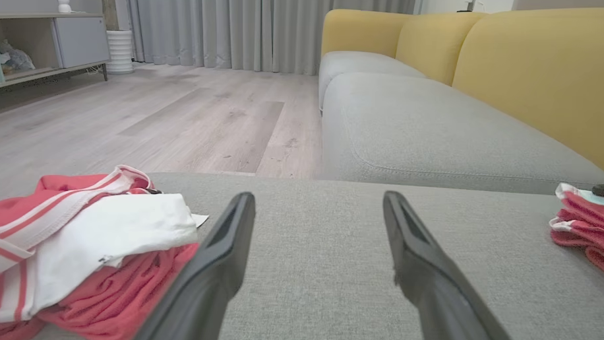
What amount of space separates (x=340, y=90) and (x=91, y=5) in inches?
112.69

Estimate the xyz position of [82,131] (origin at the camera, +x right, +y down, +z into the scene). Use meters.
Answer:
(-1.093, -0.194, 1.642)

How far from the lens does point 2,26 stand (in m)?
2.10

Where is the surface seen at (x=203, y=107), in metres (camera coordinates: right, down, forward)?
(-0.648, -0.414, 2.170)

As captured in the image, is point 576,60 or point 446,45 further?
point 446,45

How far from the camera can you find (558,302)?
0.23 meters

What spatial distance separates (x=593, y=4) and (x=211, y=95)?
2223 millimetres

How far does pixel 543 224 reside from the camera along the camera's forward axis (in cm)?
33.9

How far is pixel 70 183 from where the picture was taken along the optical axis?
28.1 centimetres

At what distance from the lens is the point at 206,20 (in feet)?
11.61

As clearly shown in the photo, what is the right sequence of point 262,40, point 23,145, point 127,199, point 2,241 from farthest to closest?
point 262,40, point 23,145, point 127,199, point 2,241

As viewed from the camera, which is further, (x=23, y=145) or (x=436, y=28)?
(x=436, y=28)

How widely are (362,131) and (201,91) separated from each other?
2116 millimetres

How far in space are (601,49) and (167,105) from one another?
214.2cm

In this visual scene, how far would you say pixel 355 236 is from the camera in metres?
0.31

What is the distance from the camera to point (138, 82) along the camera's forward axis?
278.1cm

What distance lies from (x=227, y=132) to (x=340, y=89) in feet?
2.46

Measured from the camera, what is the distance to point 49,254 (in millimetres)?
212

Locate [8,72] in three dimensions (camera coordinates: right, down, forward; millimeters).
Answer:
(-1784, -595, 1985)

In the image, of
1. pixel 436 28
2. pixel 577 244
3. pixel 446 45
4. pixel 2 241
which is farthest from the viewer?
pixel 436 28

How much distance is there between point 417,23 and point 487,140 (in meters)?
1.88

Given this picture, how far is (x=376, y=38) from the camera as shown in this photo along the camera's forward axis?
2671mm
